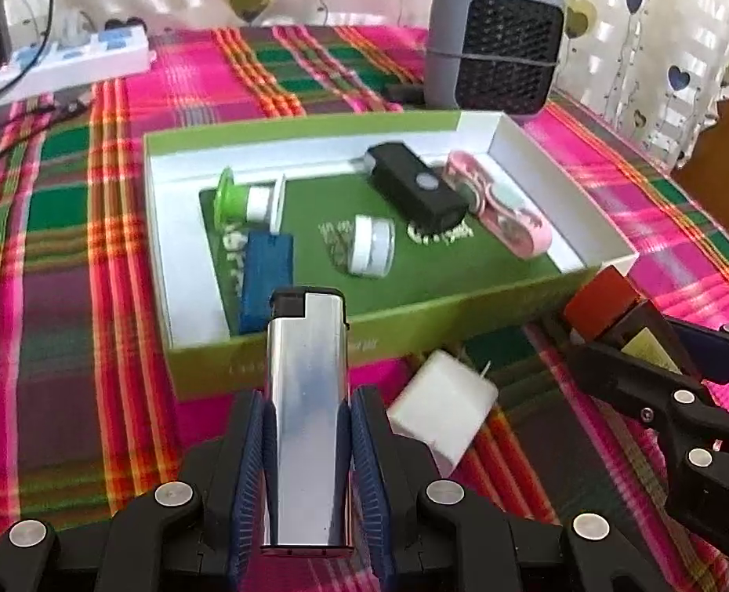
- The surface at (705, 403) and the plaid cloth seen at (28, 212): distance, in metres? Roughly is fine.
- approx 0.33m
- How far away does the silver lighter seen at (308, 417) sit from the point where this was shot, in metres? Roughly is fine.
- Its depth is about 0.12m.
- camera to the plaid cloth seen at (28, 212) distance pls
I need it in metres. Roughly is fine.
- 0.23m or so.
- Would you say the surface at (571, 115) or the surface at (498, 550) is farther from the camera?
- Looks like the surface at (571, 115).
